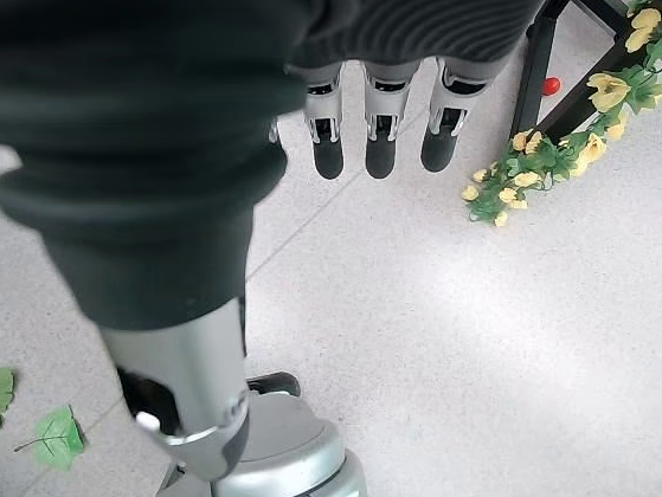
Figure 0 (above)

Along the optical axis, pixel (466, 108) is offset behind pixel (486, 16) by 7 cm.
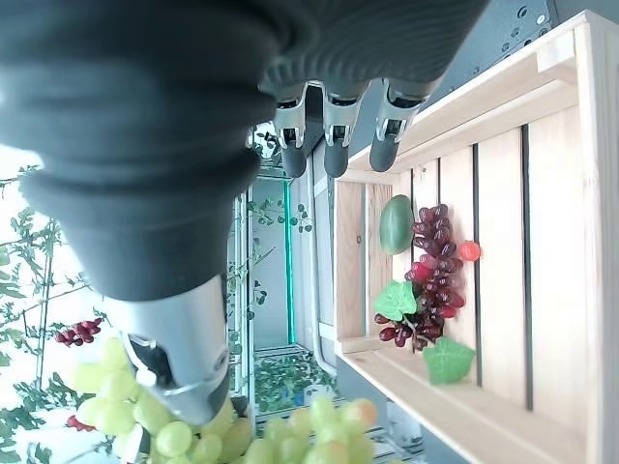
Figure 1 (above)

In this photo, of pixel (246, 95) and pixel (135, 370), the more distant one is pixel (135, 370).
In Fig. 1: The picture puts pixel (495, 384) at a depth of 35 cm.
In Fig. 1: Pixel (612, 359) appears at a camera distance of 18 cm.
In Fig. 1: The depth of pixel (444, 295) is 40 cm.
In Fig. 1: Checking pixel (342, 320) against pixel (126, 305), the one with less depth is pixel (126, 305).
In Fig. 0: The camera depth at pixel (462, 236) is 63 cm.
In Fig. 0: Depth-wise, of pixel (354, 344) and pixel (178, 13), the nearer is pixel (178, 13).
